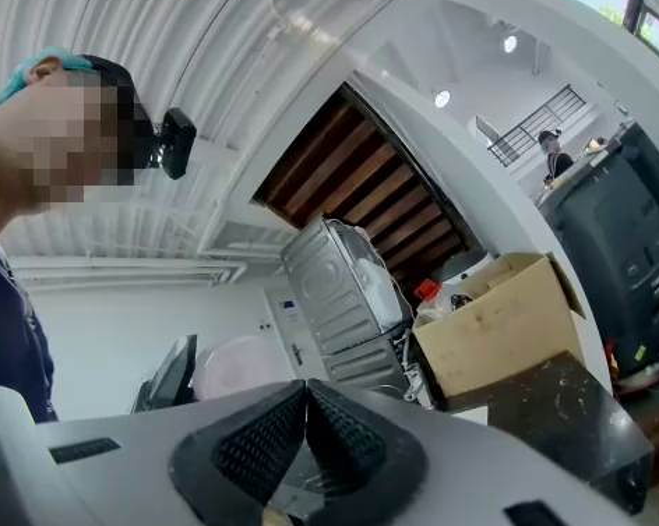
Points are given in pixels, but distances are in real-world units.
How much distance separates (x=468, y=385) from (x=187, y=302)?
2.639 m

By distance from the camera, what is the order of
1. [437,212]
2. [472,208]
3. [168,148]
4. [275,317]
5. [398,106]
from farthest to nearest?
[275,317] → [437,212] → [472,208] → [398,106] → [168,148]

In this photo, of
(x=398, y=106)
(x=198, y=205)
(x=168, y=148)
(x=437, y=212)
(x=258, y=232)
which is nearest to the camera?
(x=168, y=148)

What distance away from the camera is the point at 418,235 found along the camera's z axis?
2.321 meters

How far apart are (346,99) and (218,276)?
91.26 inches

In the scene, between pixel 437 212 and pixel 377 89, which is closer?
pixel 377 89

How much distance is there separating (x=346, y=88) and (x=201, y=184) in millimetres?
1424

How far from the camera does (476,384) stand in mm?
585

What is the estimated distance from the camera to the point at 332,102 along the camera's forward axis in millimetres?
1443

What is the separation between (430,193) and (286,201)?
4.527 feet

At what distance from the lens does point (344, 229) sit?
4.647 ft

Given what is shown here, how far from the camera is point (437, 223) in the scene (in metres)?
2.185

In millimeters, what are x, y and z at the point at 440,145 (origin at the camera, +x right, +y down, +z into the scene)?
(624, -652, 1043)

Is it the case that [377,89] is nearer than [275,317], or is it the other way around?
[377,89]

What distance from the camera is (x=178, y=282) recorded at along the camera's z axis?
2071 millimetres

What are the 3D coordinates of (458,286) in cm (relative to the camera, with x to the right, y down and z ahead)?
(60.1, 10.4, 90.7)

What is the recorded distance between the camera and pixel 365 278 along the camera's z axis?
4.076 ft

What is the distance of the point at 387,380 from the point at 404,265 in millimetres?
1808

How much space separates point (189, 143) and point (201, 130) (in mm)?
1536

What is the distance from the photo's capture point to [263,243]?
2537mm

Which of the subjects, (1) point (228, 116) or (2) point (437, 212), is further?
(2) point (437, 212)

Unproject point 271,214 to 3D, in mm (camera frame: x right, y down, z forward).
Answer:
(-568, -489, 2011)

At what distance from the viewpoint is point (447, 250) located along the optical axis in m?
2.343
